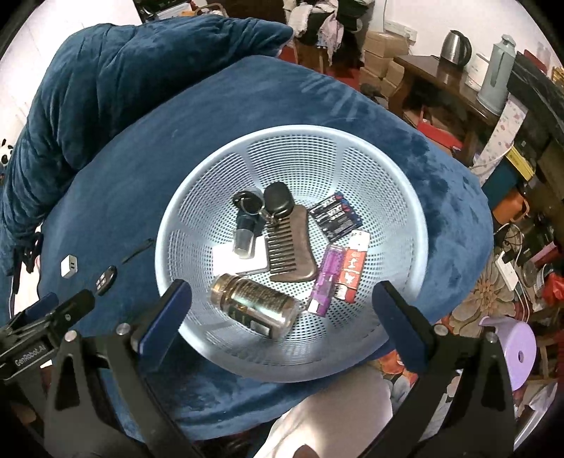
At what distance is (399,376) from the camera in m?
0.496

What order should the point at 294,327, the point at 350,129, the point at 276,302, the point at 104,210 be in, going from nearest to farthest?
1. the point at 276,302
2. the point at 294,327
3. the point at 350,129
4. the point at 104,210

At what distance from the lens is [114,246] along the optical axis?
31.7 centimetres

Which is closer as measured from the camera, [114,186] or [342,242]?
[342,242]

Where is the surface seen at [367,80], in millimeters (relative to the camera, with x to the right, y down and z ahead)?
(605, -991, 1150)

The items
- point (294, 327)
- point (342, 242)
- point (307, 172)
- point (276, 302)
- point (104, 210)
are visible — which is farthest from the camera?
point (104, 210)

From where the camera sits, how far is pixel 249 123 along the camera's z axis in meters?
0.387

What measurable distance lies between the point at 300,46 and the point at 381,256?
6.155ft

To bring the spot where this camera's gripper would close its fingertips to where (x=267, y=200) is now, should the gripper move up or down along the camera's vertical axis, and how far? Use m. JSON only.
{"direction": "up", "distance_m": 0.067}

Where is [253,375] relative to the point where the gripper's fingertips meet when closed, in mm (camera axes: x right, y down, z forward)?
(-19, 72, 0)

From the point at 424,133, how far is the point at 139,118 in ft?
4.019

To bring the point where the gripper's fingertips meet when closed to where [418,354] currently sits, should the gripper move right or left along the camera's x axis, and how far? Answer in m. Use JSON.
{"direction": "right", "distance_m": 0.051}

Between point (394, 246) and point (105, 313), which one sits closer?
point (394, 246)

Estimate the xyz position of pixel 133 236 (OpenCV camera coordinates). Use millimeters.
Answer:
(-249, 20, 313)

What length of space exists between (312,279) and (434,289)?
150 mm

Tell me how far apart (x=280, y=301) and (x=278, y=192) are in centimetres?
14.0

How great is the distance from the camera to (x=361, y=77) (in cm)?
119.4

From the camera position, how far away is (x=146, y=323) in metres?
0.068

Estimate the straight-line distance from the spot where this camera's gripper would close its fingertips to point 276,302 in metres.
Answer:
0.062

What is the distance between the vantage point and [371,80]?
112.2 cm

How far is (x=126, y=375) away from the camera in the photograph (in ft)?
0.138

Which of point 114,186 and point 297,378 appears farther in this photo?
point 114,186

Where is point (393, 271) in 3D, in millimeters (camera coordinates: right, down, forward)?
(105, 42, 174)

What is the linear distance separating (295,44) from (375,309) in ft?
6.580

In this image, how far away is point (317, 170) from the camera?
26.8 cm

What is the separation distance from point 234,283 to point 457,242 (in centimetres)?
27.6

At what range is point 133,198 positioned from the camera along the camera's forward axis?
1.190 ft
